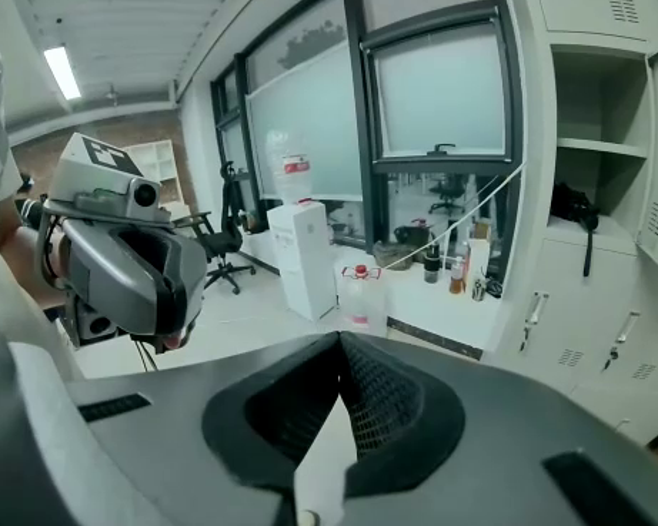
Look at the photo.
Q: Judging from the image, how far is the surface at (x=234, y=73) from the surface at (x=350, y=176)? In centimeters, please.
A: ~245.3 cm
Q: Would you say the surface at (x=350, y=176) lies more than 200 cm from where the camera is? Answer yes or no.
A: no
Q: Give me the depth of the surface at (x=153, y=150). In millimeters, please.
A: ~3011 mm
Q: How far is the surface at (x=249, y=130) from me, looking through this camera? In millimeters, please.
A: ~2303 mm
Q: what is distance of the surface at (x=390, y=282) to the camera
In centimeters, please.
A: ~133.4 cm
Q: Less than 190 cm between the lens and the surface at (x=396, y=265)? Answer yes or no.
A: yes
